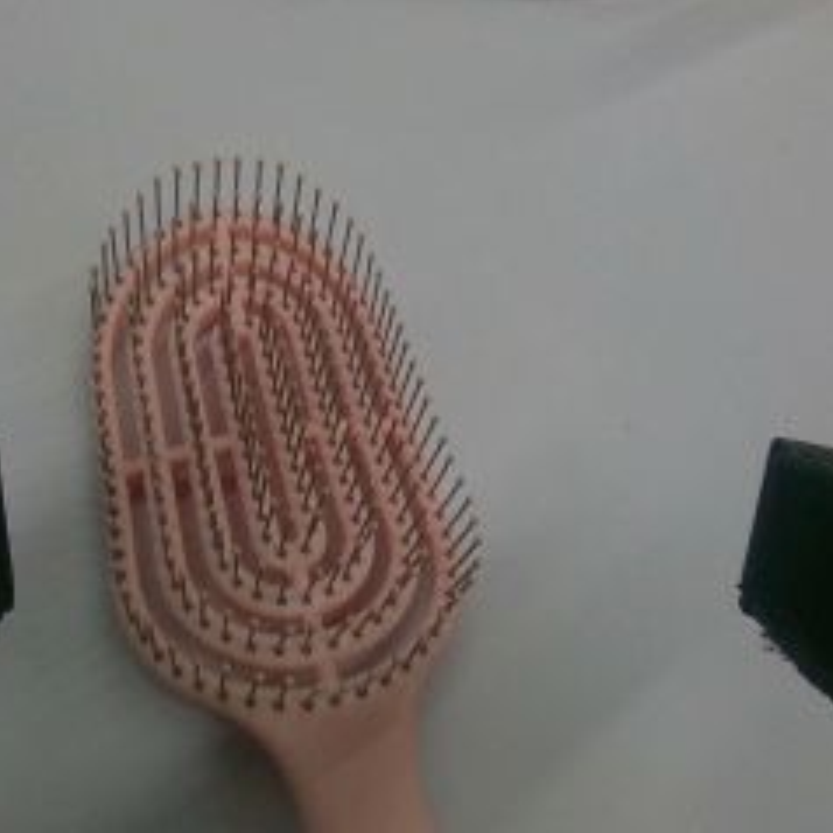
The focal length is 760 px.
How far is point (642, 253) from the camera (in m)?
0.223
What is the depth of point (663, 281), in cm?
21.8
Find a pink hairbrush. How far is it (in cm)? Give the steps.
Location: (288, 519)
Edge pixels: (105, 519), (460, 480)
Span in pixels = √((460 − 105)² + (519 − 480)²) = 357 px
Real span ≈ 8.2 cm
Distance from the camera = focal length × real span / span in pixels = 760 × 8.2 / 357 = 17.5 cm
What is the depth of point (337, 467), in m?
0.167
